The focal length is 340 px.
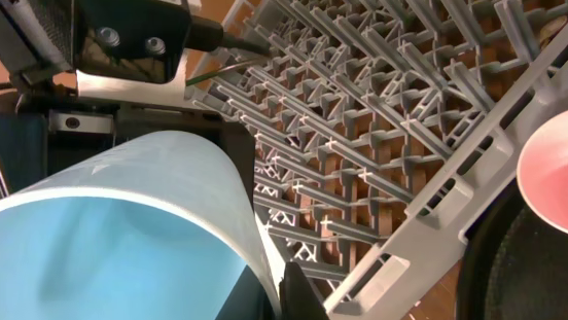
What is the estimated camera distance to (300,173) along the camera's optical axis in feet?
1.444

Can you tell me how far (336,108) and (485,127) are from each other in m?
0.232

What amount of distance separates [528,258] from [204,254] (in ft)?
0.835

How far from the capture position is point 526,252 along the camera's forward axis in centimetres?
26.0

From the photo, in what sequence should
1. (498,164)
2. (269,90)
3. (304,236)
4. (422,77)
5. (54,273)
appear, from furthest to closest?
(269,90), (304,236), (422,77), (498,164), (54,273)

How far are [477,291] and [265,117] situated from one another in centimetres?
36.1

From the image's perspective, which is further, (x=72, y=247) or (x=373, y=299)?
(x=373, y=299)

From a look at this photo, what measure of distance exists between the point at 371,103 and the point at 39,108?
325 mm

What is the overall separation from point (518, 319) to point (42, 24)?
0.372 m

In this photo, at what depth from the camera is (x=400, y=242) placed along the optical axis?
0.242 metres

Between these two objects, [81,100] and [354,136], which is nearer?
[81,100]

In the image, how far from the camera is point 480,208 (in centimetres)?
26.0

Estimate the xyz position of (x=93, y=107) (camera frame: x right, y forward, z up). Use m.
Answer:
(-0.094, 0.161, 0.026)

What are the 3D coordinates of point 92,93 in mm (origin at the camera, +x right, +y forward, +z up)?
(-96, 163, 34)

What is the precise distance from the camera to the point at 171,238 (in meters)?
0.132

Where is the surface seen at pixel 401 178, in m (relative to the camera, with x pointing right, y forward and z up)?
(0.120, 0.345, -0.019)

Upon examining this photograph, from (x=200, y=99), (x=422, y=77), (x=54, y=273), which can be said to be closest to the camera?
(x=54, y=273)

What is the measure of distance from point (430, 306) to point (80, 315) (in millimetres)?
288

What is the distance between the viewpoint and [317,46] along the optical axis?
0.503m

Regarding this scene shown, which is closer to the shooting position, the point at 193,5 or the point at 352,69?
the point at 193,5

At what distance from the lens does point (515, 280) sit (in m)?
0.260

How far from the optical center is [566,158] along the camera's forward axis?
206mm

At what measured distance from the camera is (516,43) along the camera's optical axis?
27.4 centimetres
